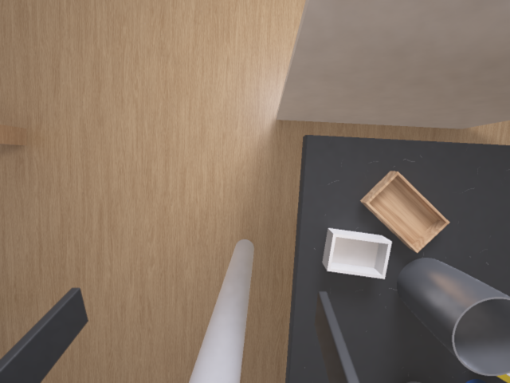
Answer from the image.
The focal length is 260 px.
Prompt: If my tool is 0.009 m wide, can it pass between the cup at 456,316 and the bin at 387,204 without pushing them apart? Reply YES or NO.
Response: YES.

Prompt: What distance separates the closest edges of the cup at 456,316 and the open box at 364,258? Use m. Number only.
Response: 0.032

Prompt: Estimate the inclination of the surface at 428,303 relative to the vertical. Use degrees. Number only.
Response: 1

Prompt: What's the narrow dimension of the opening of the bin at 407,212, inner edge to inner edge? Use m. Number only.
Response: 0.049

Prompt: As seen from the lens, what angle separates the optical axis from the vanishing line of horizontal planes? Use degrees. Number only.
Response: 84

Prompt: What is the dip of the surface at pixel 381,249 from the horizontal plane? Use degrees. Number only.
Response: 88

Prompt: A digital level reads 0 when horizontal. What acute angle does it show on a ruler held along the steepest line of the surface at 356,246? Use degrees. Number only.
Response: 0

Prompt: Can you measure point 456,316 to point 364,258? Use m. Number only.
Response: 0.116

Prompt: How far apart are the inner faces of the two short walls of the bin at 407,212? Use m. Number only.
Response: 0.088

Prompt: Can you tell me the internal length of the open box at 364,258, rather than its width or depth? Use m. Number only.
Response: 0.066

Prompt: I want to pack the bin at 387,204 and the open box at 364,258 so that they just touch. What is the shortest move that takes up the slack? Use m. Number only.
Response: 0.013

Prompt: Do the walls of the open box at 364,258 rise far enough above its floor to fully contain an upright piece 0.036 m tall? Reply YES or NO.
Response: NO.

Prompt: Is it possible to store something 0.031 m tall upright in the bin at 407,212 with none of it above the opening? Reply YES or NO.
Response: NO.

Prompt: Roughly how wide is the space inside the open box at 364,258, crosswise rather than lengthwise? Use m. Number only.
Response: 0.042

